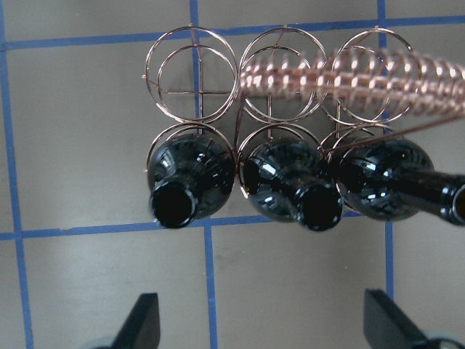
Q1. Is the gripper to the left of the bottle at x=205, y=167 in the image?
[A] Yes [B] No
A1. [B] No

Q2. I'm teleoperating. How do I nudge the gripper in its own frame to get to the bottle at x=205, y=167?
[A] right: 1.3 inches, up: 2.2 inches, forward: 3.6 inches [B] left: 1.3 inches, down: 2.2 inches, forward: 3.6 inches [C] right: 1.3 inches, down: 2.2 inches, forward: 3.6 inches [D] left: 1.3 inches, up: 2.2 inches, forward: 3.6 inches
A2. [D] left: 1.3 inches, up: 2.2 inches, forward: 3.6 inches

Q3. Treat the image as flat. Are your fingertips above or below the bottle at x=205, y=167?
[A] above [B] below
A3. [B] below

